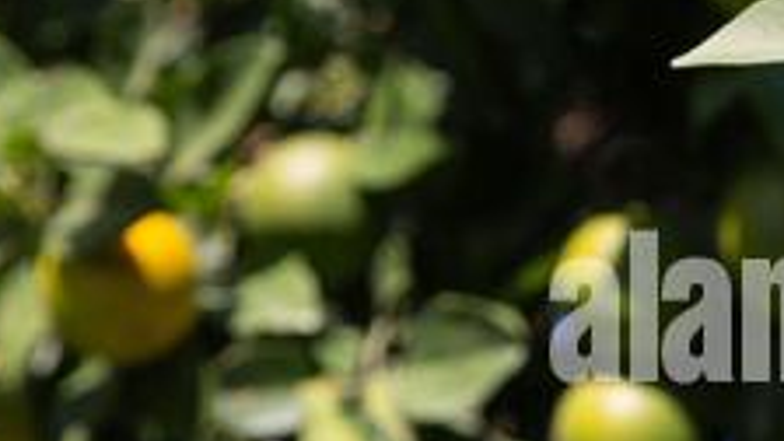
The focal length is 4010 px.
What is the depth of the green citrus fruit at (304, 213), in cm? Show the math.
Endpoints: (329, 132), (329, 277)
True size: about 5.1 cm
Size in pixels = 277 - 132 = 145 px
Distance = focal length * true size / size in pixels = 4010 * 5.1 / 145 = 141.0 cm
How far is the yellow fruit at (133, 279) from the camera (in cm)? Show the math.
Endpoints: (47, 280), (200, 280)
True size: about 5.1 cm
Size in pixels = 200 - 47 = 153 px
Distance = focal length * true size / size in pixels = 4010 * 5.1 / 153 = 133.7 cm
